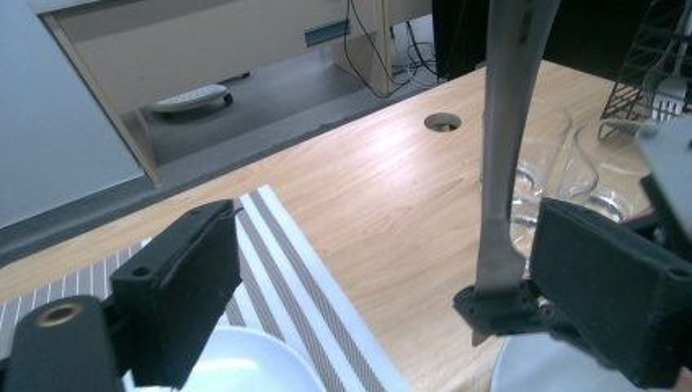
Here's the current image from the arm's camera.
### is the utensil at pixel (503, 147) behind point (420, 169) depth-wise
No

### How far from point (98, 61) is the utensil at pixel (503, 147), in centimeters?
142.1 cm

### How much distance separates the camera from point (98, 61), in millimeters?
1156 mm

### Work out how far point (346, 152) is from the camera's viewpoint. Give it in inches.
17.8 in

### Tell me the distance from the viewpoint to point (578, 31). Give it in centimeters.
116.0 cm

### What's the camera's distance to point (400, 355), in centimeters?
25.8 cm

